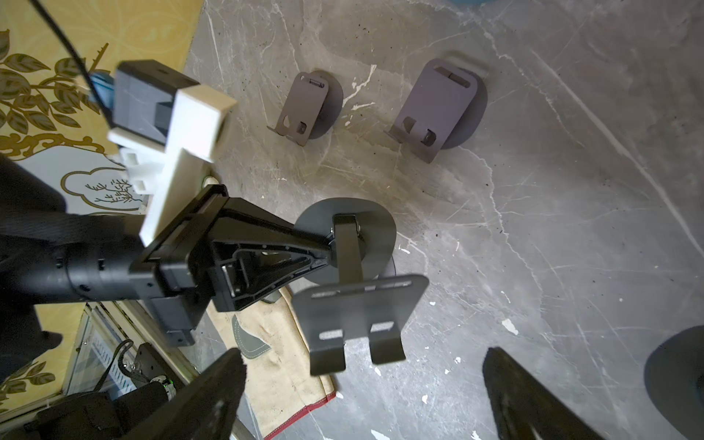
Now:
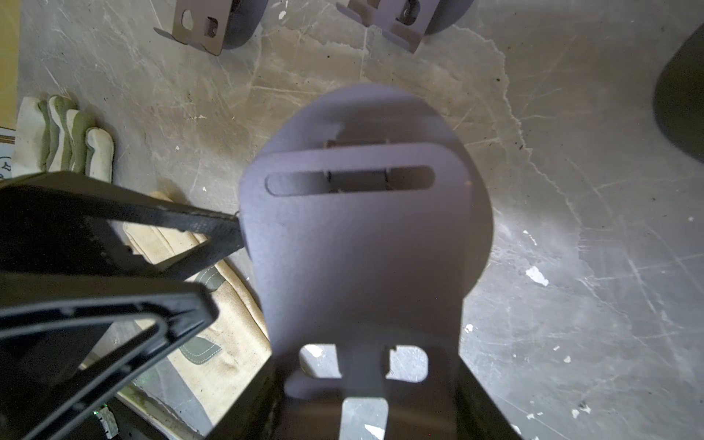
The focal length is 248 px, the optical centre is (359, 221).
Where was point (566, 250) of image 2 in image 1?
[531, 309]
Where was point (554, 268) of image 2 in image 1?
[522, 322]
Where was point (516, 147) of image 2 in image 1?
[498, 231]
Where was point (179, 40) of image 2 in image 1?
[279, 133]
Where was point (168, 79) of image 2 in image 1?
[265, 151]
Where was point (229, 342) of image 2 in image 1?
[277, 344]
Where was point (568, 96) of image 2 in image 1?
[533, 202]
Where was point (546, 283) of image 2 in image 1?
[516, 332]
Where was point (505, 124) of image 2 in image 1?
[490, 215]
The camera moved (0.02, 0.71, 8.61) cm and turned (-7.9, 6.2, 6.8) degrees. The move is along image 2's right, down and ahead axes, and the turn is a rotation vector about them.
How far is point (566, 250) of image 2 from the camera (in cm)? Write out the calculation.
In image 1: (531, 309)
Lens distortion: small
With the camera's turn undone = (531, 309) rotated by (7.9, -6.2, -6.8) degrees = (496, 251)
Parallax in x = 496 - 566 = -70 px
Pixels from centre = 496 - 359 = 137 px
Depth = (focal length * move right - pixels from centre * move ahead) / parallax = (248 * 0.02 - 137 * 8.61) / (-70) = (4.96 - 1179.57) / (-70) = -1174.61 / (-70) = 16.8 cm
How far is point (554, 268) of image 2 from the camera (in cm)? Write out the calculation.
In image 1: (522, 322)
Lens distortion: small
With the camera's turn undone = (522, 322) rotated by (7.9, -6.2, -6.8) degrees = (488, 263)
Parallax in x = 488 - 554 = -66 px
Pixels from centre = 488 - 359 = 129 px
Depth = (focal length * move right - pixels from centre * move ahead) / parallax = (248 * 0.02 - 129 * 8.61) / (-66) = (4.96 - 1110.69) / (-66) = -1105.73 / (-66) = 16.8 cm
